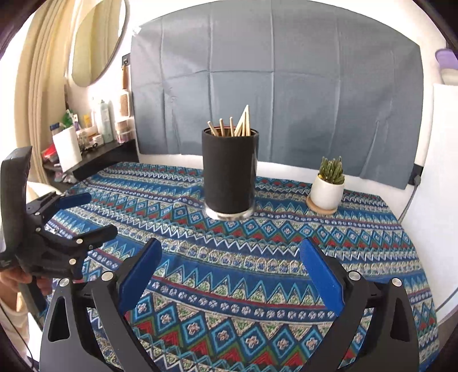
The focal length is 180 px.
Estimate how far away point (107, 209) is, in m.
0.361
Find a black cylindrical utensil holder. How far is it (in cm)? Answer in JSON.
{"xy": [229, 158], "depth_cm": 29.1}
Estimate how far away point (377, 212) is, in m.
0.347
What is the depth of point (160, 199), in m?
0.404
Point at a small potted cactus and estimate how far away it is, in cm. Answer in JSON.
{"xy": [326, 191], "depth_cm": 33.7}
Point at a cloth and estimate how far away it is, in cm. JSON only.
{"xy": [231, 298], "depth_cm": 20.2}
